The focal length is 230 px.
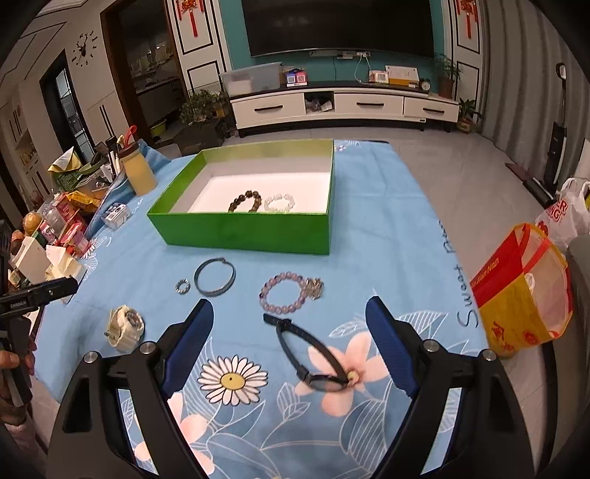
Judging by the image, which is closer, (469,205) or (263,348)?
(263,348)

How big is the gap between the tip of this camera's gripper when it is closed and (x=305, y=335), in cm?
11.4

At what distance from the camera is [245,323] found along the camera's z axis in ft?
0.800

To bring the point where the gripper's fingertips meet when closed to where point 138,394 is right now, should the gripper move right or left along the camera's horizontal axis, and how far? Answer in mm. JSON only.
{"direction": "left", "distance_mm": 48}

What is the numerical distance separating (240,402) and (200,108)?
7.082ft

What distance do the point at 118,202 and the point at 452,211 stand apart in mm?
1387

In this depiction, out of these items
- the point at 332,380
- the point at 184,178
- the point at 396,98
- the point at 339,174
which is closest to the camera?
the point at 332,380

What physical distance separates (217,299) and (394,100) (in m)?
1.965

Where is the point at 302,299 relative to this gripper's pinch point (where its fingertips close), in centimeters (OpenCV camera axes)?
(1.2, 3.1, 12.6)

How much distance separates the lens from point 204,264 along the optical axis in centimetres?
30.9

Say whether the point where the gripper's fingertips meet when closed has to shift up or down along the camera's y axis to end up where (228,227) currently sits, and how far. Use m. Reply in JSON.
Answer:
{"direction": "up", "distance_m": 0.053}

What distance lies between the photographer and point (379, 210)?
344 millimetres

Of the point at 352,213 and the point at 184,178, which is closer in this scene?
the point at 352,213

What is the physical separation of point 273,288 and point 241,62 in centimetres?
215.3

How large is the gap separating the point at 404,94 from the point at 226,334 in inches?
80.55

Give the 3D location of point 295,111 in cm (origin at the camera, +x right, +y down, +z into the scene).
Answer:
(3.7, -105.1, 164.3)

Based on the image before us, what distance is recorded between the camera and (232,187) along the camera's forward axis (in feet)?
1.437

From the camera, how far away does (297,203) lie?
0.376 meters

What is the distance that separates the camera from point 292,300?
0.844ft

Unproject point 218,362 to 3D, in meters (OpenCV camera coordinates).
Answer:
(-0.078, 0.133, 0.212)

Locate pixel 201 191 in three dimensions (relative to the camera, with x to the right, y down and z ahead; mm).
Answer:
(-189, -103, 446)

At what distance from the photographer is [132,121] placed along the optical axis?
1919 millimetres

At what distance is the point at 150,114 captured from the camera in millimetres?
2388

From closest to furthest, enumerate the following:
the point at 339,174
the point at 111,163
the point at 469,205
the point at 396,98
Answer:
the point at 339,174 → the point at 111,163 → the point at 469,205 → the point at 396,98

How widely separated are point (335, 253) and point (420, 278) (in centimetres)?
11.9

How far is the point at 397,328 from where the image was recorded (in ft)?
0.265

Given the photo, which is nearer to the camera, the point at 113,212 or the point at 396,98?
the point at 113,212
